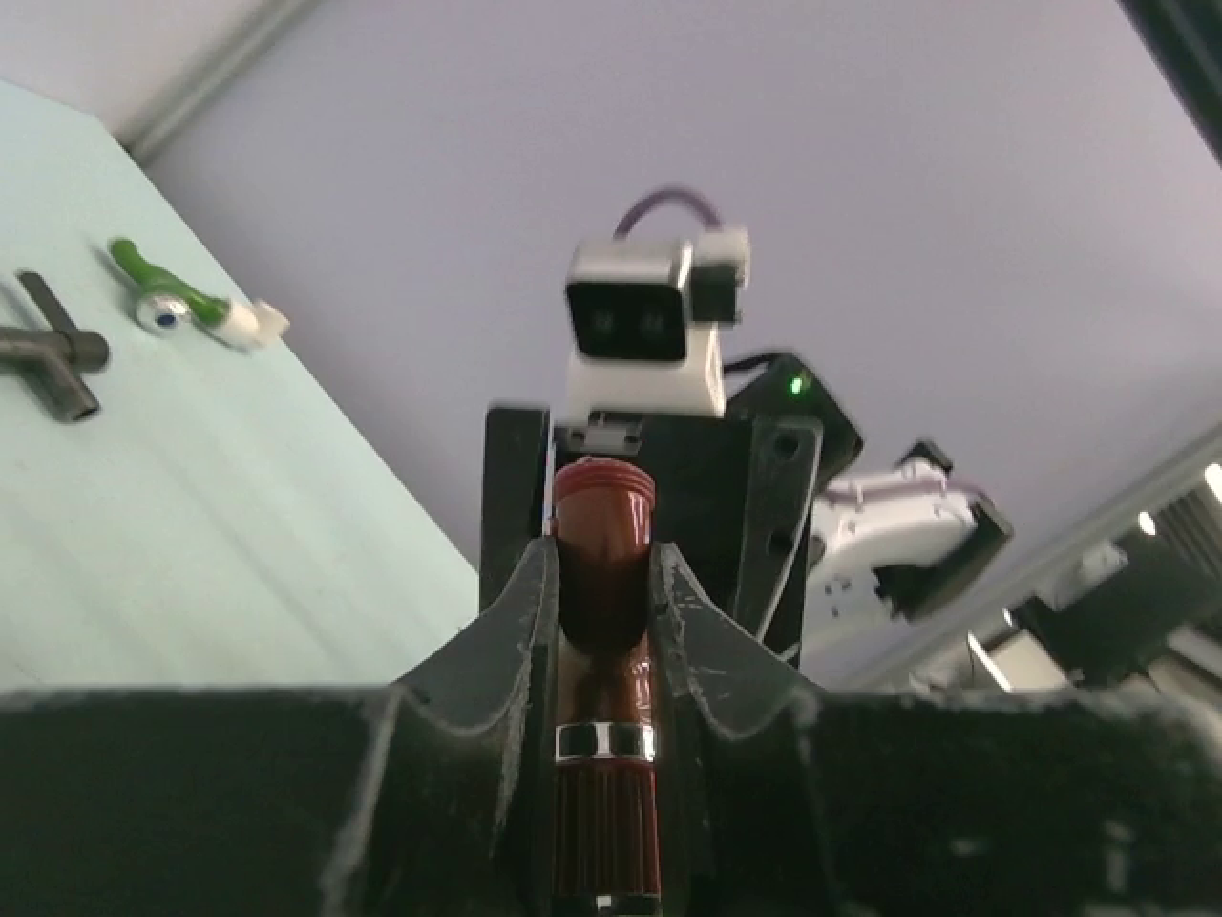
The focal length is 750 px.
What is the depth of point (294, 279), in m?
0.860
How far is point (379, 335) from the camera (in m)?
0.867
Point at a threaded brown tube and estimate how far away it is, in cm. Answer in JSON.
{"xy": [600, 495], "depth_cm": 13.7}
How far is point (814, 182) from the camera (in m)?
0.815
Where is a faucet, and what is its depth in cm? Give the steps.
Pixel: (52, 358)
Endpoints: (24, 376), (75, 324)
Size in the image = sqrt((75 - 24)^2 + (376 - 324)^2) = 73 px
Physical size ≈ 4.7 cm
Distance = focal length * physical size / size in the image = 750 * 4.7 / 73 = 48.3 cm
